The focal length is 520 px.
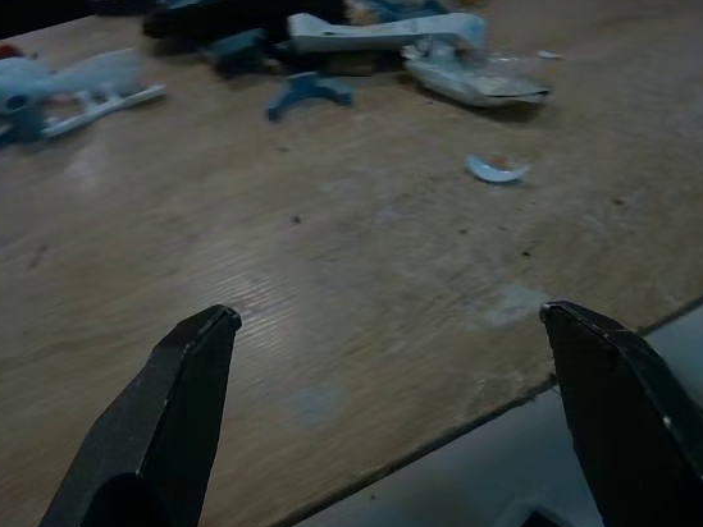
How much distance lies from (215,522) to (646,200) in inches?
10.36

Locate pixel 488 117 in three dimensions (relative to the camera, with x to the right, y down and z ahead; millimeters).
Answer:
(97, -103, 366)

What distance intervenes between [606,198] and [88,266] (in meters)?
0.299

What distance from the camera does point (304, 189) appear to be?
0.334 m

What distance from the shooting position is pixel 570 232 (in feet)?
0.899

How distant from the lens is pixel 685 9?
0.437m

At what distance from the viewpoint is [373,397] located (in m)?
0.219

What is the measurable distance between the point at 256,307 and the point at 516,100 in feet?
0.732

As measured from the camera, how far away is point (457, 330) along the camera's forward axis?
0.237 metres

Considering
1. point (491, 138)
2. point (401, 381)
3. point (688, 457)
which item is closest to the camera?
point (688, 457)

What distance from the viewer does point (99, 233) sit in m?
0.332

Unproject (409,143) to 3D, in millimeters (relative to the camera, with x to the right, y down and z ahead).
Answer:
(40, -82, 355)

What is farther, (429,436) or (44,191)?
(44,191)

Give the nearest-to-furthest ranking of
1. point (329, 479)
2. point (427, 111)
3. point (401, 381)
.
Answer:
point (329, 479)
point (401, 381)
point (427, 111)

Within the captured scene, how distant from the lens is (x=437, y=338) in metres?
0.236

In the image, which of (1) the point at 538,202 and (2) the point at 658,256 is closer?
(2) the point at 658,256

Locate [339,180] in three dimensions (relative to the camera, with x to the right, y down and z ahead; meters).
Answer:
(-0.007, -0.053, 0.336)

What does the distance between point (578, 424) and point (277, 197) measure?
26.3 centimetres

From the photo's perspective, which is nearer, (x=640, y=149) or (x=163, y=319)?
(x=163, y=319)

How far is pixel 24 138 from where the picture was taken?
0.431 metres

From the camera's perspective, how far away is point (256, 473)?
203mm

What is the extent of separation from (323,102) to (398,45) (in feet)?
0.263

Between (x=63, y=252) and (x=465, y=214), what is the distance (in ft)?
0.801
